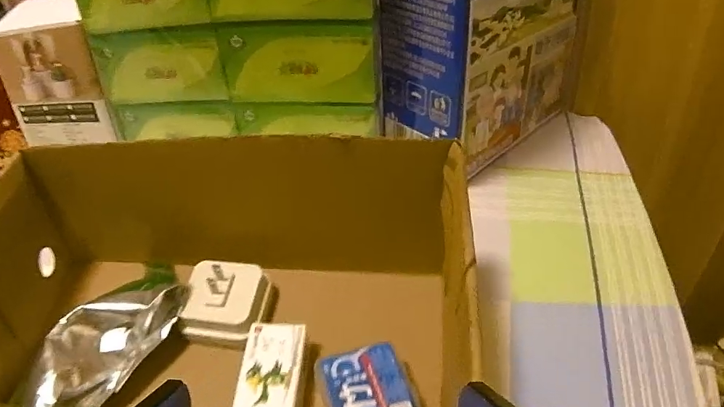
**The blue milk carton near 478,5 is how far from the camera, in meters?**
0.37 meters

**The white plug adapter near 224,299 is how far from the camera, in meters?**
0.38 meters

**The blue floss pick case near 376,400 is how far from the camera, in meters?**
0.32 meters

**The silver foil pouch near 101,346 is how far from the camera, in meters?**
0.36 meters

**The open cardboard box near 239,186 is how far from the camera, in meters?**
0.38 meters

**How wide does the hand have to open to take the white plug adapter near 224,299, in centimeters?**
6 centimeters

